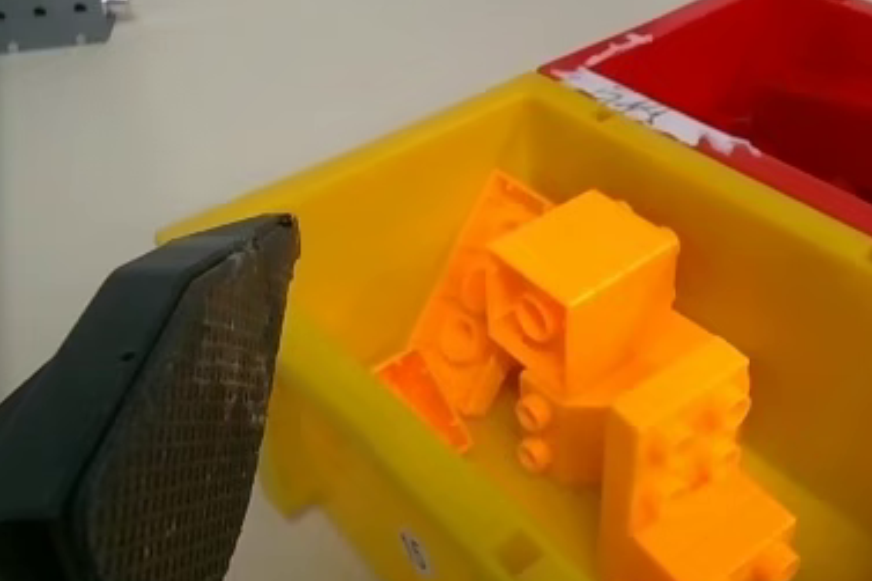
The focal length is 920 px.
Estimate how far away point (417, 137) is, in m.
0.253
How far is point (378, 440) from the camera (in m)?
0.161
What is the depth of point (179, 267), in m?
0.081
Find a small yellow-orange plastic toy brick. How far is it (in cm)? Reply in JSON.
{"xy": [408, 364], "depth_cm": 24.6}
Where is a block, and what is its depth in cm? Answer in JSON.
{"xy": [581, 281], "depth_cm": 21.5}
